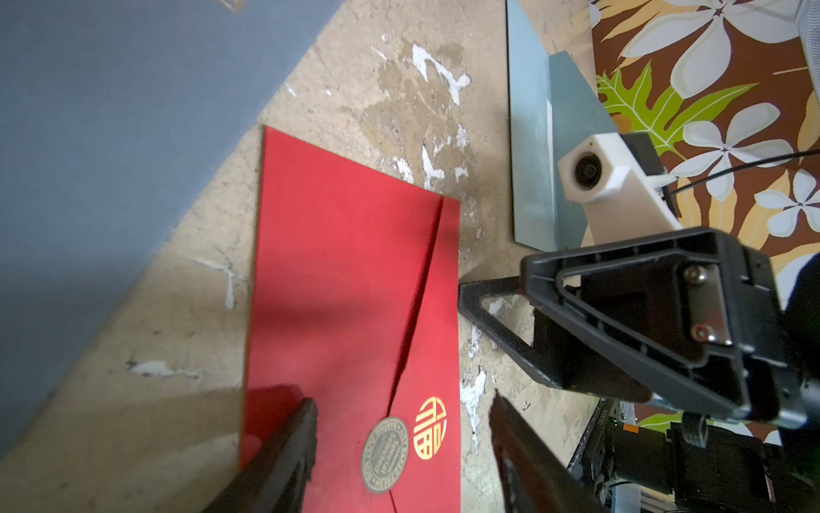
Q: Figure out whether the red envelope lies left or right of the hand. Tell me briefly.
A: Looks like left.
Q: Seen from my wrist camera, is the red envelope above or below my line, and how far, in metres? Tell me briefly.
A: A correction of 0.009 meters up.
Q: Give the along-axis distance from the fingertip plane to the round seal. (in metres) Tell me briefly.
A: About 0.008 meters.
